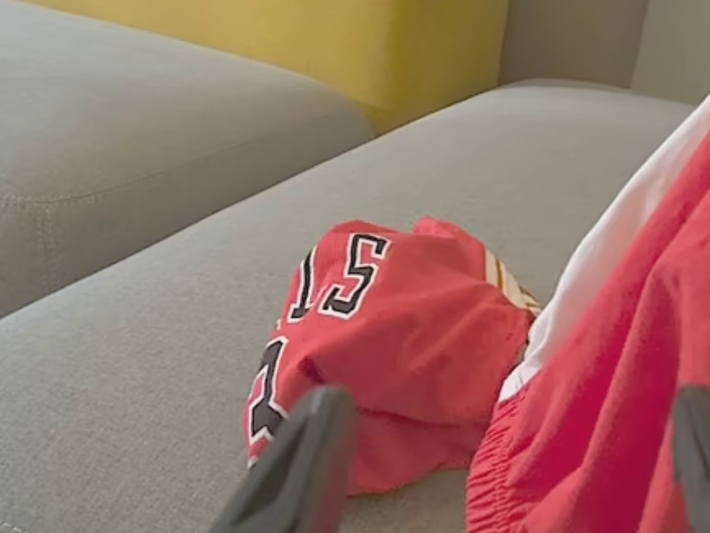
In camera coordinates, the surface at (341, 173) has a depth of 29.9 inches.
In the depth comparison of the surface at (215, 386) and the surface at (525, 113), the closer one is the surface at (215, 386).
Measured from the camera, the farther of the surface at (145, 2) and the surface at (537, 122) is the surface at (145, 2).
